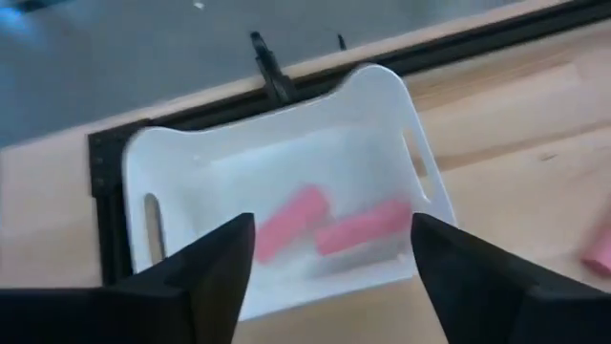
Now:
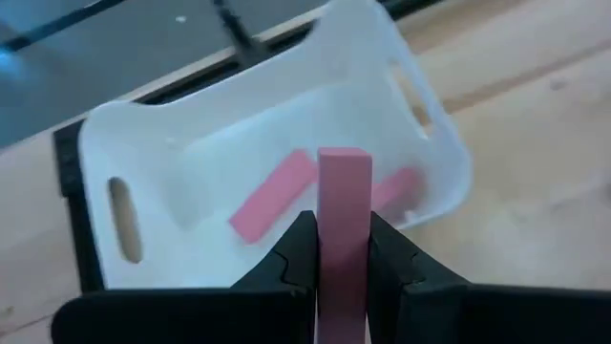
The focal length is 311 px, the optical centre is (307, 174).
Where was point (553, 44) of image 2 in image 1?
[547, 120]
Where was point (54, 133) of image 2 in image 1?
[88, 135]
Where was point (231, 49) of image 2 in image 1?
[261, 79]
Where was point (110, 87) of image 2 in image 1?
[120, 65]
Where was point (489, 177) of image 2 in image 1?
[476, 231]
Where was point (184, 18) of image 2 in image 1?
[203, 3]
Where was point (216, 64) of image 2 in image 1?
[245, 92]
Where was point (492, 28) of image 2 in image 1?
[497, 96]
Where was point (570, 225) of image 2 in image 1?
hidden
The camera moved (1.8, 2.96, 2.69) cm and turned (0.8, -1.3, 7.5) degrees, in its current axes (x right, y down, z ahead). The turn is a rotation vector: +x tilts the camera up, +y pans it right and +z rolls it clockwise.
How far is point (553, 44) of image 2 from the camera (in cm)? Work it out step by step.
Same point in image 1: (547, 120)
Lens distortion: small
Corrected for the turn = (547, 120) rotated by (-0.8, 1.3, -7.5) degrees = (549, 92)
Shift in y = 92 − 44 = 48 px
Pixels from centre = 92 − 174 = -82 px
Depth = (focal length × move down − pixels from centre × move ahead) / shift = (311 × 2.96 − (-82) × 2.69) / 48 = (920.56 − (-220.58)) / 48 = 1141.14 / 48 = 23.8 cm
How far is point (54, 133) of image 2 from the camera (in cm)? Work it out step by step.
Same point in image 1: (88, 135)
Lens distortion: small
Corrected for the turn = (88, 135) rotated by (-0.8, 1.3, -7.5) degrees = (96, 168)
Shift in x = 96 − 54 = 42 px
Pixels from centre = 96 − 307 = -211 px
Depth = (focal length × move right − pixels from centre × move ahead) / shift = (311 × 1.8 − (-211) × 2.69) / 42 = (559.8 − (-567.59)) / 42 = 1127.39 / 42 = 26.8 cm
